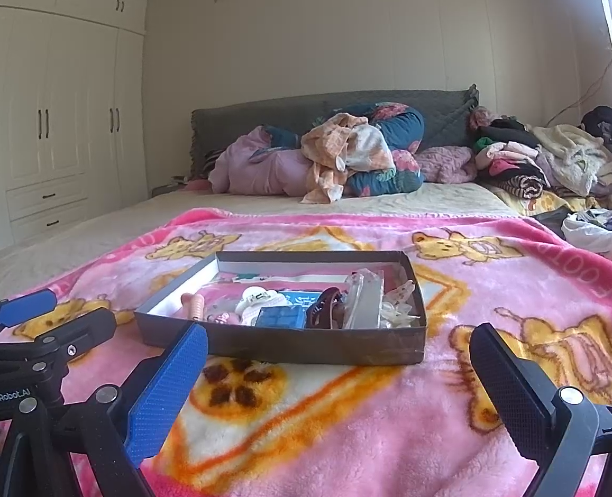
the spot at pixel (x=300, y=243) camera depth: 0.68 metres
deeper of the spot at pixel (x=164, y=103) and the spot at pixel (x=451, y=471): the spot at pixel (x=164, y=103)
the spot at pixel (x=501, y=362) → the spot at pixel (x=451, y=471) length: 0.13 metres
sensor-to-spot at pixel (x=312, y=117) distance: 2.17 metres
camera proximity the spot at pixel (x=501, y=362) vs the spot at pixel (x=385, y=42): the spot at pixel (x=501, y=362)
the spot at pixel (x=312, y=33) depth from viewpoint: 2.15 metres
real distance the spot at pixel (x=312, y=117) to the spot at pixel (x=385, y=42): 0.83 metres
